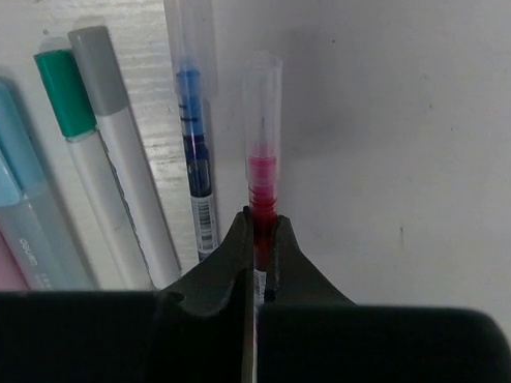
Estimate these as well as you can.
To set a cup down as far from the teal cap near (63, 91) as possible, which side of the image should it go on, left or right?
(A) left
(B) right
B
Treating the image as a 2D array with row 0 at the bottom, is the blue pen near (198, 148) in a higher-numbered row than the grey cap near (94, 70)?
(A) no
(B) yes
A
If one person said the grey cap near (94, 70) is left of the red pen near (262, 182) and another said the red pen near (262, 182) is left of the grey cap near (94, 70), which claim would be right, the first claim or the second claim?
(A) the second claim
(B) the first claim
B
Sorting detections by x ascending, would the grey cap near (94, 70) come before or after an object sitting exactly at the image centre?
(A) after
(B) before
B
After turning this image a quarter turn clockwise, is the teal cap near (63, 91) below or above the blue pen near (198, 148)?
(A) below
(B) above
B
